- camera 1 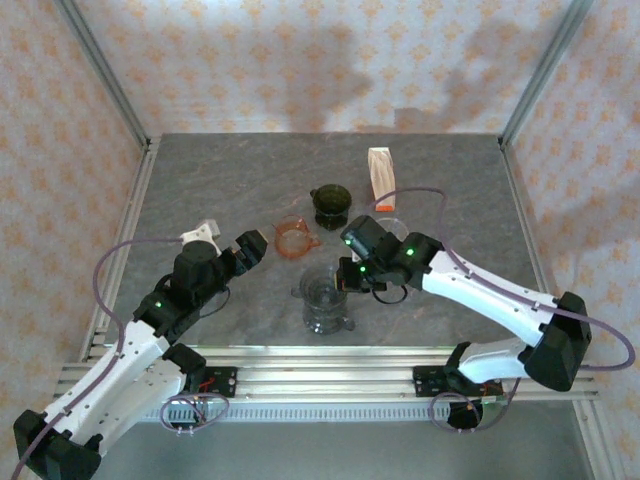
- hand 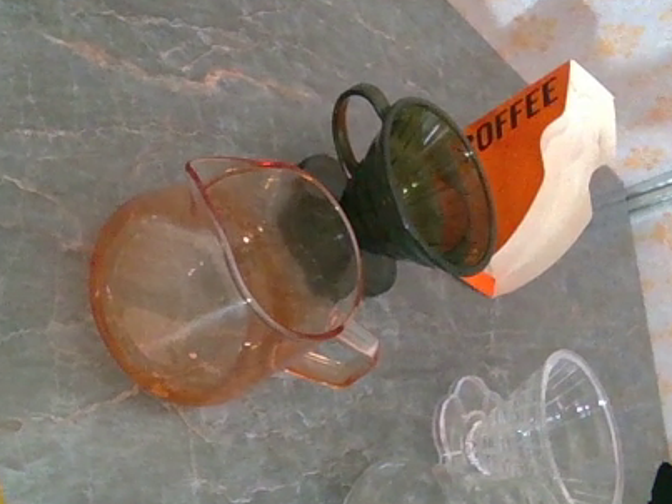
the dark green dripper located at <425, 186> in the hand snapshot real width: 102 mm
